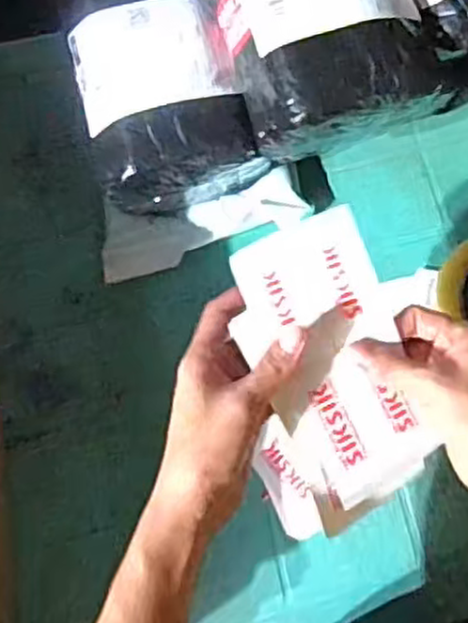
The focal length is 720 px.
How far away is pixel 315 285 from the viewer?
468mm

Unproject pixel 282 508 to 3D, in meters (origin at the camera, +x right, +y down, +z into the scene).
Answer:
(0.042, 0.152, 0.623)

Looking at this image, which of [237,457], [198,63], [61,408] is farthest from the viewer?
[61,408]

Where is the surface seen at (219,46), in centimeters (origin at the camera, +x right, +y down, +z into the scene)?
(-1.3, -22.4, 58.2)

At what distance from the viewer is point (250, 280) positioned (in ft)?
1.531

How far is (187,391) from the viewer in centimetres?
46.0

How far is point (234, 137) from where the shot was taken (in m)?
0.565

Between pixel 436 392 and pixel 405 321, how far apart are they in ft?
0.190

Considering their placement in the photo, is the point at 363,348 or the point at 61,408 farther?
the point at 61,408

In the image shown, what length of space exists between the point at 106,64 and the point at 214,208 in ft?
0.530

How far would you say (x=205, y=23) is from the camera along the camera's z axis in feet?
1.909

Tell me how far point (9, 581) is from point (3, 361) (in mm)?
171

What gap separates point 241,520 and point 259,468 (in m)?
0.040

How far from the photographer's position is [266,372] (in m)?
0.446

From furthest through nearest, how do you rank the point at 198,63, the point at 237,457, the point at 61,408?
the point at 61,408, the point at 198,63, the point at 237,457

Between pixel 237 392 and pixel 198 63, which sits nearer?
pixel 237 392

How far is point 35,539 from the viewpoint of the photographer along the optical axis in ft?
2.079

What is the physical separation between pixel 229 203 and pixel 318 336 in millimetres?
231

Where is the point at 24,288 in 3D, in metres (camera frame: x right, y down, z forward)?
(-0.188, -0.026, 0.695)

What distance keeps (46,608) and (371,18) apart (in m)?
0.505

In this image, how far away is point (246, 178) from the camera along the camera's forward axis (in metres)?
0.650

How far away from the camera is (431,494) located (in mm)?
615
